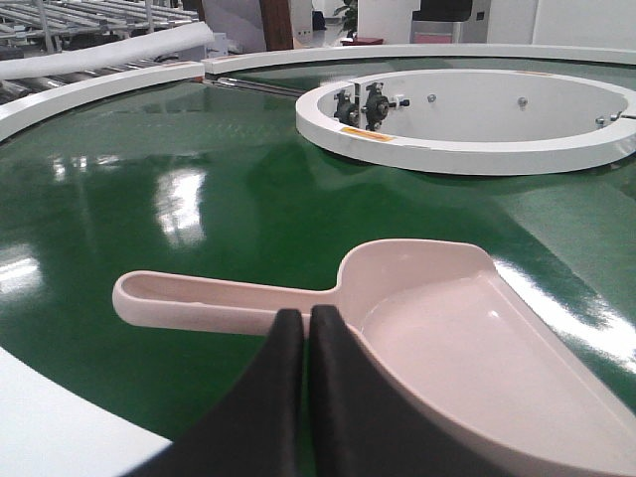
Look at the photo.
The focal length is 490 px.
The distance from the camera to the glossy dark-green circular conveyor belt at (178,205) is 58.2 centimetres.
The direct distance between the glossy dark-green circular conveyor belt at (178,205) and the spot at pixel (350,134) works out to 26.2 centimetres.
Seen from the camera, the spot at pixel (601,164) lies at a depth of 63.7 centimetres.
